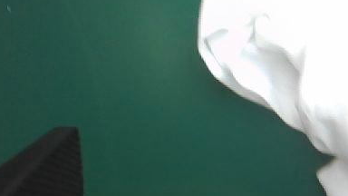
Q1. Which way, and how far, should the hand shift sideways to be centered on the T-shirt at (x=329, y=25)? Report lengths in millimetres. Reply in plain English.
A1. For the T-shirt at (x=329, y=25): 92 mm to the right.

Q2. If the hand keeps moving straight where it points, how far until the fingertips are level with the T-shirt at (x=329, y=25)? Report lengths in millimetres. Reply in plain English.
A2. Something like 245 mm.

